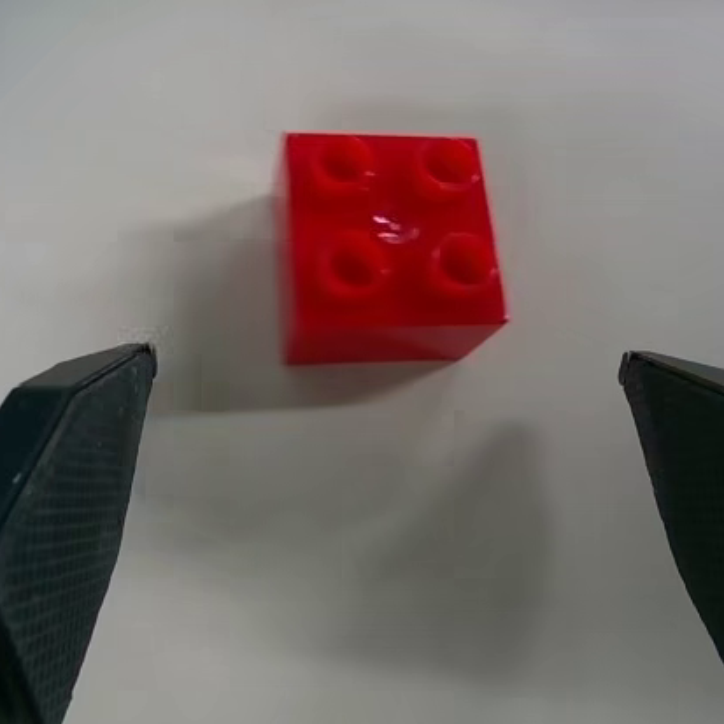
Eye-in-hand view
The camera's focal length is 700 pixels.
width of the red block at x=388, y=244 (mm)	30
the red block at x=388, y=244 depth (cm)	9.8
